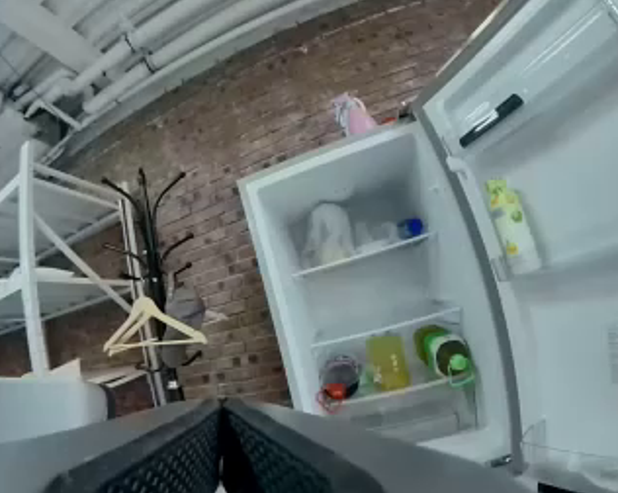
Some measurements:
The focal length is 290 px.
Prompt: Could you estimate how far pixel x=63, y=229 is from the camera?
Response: That's 1.29 m.

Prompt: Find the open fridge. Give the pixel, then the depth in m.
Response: x=364, y=298, 1.10 m

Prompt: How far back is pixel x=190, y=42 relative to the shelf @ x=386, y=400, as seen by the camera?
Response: About 0.47 m further away.

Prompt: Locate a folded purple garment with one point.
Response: I don't see any folded purple garment in this image.

